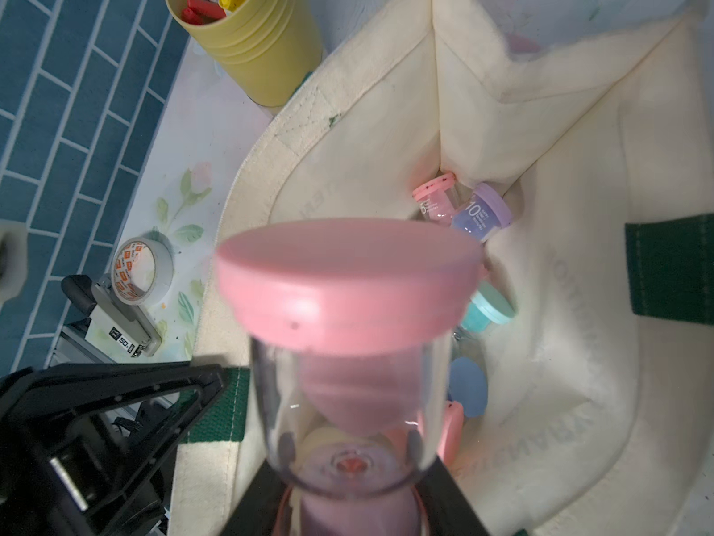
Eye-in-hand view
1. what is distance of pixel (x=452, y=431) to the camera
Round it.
22 centimetres
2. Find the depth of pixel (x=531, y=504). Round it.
16 centimetres
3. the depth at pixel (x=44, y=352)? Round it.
46 centimetres
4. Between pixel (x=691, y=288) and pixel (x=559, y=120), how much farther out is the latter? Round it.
4 centimetres
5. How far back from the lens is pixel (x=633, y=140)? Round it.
14 centimetres
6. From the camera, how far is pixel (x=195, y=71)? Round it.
47 centimetres
